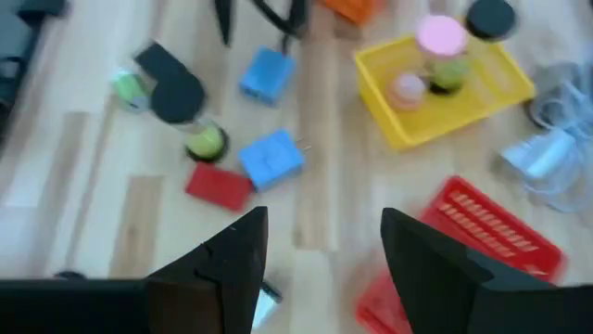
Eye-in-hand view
Is the red block at (220, 186) to the gripper's left or to its right? left
With respect to the gripper, is the yellow basket at (498, 87) located on the left or on the right? right
Question for the scene: gripper goes 30 cm ahead in its facing direction — is the red block at (220, 186) still beyond it? Reply YES or NO. NO
what's the forward distance to the yellow basket at (498, 87) from the fingertips along the tool axis
No need to be exact. 24 cm
